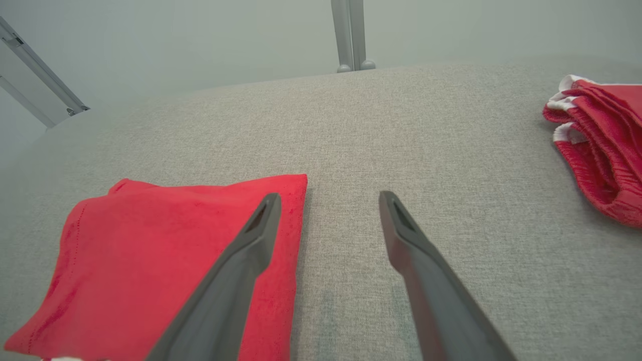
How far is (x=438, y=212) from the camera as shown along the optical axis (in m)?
0.19

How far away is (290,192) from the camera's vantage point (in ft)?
0.67

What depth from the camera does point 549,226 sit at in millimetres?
172

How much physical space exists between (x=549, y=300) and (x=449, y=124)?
0.554 feet

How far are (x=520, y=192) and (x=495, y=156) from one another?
0.132 feet

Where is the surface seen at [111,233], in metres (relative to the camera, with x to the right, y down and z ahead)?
(-0.165, 0.042, 0.188)

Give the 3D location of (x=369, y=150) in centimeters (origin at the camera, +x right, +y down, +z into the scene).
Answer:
(4.8, -2.9, 24.6)

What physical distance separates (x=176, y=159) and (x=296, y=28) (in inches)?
17.76

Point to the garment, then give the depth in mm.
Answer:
[151, 250], 178 mm

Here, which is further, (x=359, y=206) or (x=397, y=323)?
(x=359, y=206)

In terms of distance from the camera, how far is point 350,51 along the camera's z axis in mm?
605

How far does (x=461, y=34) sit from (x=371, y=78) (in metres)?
0.34

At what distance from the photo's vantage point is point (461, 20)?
1.658 feet

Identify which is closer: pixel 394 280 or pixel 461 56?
pixel 394 280

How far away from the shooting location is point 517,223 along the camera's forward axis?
0.581 feet

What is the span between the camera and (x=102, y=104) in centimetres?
81.8

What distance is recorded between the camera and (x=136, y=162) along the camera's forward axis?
0.31m

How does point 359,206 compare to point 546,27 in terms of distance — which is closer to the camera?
point 359,206
